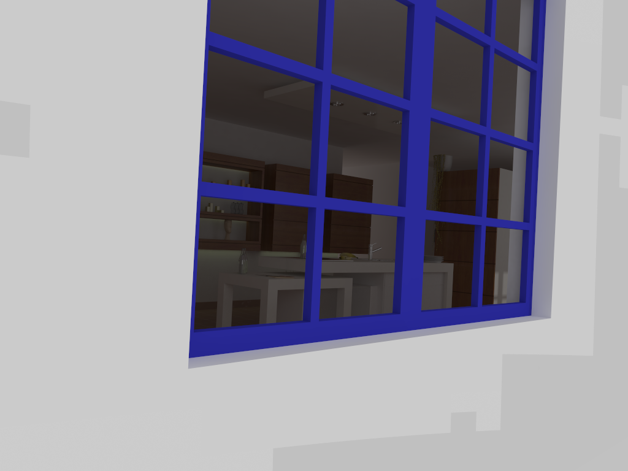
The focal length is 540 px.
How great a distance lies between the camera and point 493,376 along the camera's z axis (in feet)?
6.42

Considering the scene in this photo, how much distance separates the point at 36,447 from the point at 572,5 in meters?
2.50

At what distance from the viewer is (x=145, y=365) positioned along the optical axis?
1.05 meters

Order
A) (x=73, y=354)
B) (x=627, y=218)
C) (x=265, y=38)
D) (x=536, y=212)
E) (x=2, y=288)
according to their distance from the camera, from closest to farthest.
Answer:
(x=2, y=288), (x=73, y=354), (x=536, y=212), (x=627, y=218), (x=265, y=38)

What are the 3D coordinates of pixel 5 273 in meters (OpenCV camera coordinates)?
(-0.50, 0.06, 0.88)

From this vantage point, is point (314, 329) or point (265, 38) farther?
point (265, 38)

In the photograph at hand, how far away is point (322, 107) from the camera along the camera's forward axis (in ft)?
4.78

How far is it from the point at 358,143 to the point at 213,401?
749cm

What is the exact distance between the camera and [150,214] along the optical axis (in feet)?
3.43

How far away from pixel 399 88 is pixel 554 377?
360 centimetres

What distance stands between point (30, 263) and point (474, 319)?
157cm

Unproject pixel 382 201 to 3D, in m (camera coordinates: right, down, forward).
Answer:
(1.31, -0.65, 10.36)

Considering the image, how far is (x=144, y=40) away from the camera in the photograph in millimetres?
1029

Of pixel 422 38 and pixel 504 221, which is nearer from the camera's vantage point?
pixel 422 38

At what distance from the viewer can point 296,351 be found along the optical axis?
4.38ft

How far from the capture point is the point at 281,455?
4.23 ft

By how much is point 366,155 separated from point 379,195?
1.20 metres

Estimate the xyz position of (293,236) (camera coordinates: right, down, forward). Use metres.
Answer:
(-0.29, 0.01, 7.65)

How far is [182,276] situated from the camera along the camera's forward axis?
1097 mm

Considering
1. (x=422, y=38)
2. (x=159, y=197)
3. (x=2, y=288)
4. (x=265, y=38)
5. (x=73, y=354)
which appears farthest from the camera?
(x=265, y=38)

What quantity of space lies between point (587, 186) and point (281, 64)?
1757 millimetres

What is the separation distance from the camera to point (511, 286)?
7.87 ft

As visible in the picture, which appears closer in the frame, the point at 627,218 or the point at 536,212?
the point at 536,212
